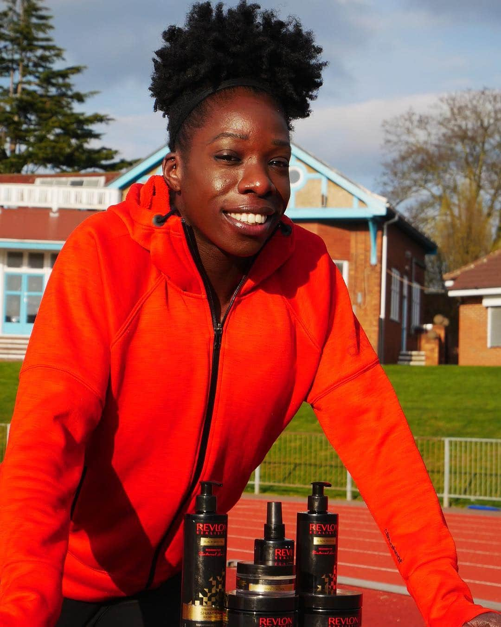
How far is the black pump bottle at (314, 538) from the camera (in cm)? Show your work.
Opposite edges: (316, 482), (316, 594)
Physical size ≈ 29.2 cm
Apparent size = 594 - 482 = 112 px
Focal length ≈ 940 px
Depth = focal length · physical size / apparent size = 940 · 29.2 / 112 = 245.1 cm
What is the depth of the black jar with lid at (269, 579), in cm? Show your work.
Opposite edges: (236, 576), (295, 581)
Physical size ≈ 14.3 cm
Apparent size = √((295 - 236)² + (581 - 576)²) = 59 px
Depth = focal length · physical size / apparent size = 940 · 14.3 / 59 = 227.8 cm
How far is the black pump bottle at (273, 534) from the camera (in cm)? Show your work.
Opposite edges: (276, 501), (274, 566)
Physical size ≈ 16.3 cm
Apparent size = √((276 - 274)² + (566 - 501)²) = 65 px
Depth = focal length · physical size / apparent size = 940 · 16.3 / 65 = 235.7 cm
